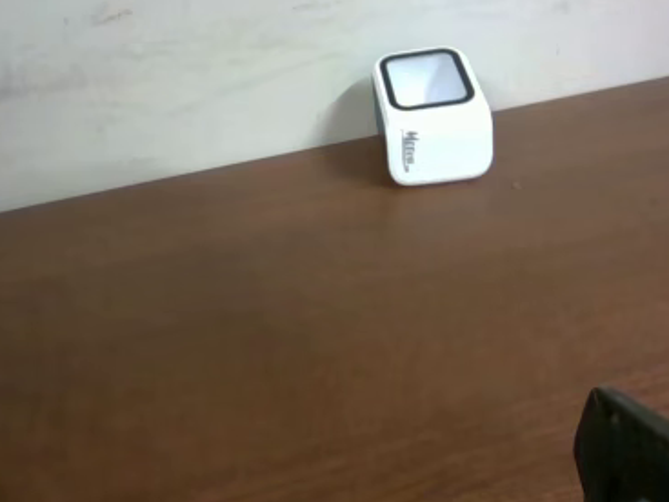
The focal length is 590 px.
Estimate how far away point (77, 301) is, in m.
0.458
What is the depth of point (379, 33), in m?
0.593
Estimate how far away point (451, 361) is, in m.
0.343
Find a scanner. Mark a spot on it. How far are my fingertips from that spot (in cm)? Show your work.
Where the fingertips would meet: pixel (245, 435), depth ≈ 9.5 cm
Scanner: pixel (435, 115), depth ≈ 50.6 cm
Ahead = object depth − fingertip depth = 50.6 − 9.5 = 41.1 cm
Right of the fingertips ≈ 15.9 cm
Down from the fingertips ≈ -12.9 cm
Distance = √(ahead² + right² + down²) = √(41.1² + 15.9² + (-12.9)²) = 45.9 cm
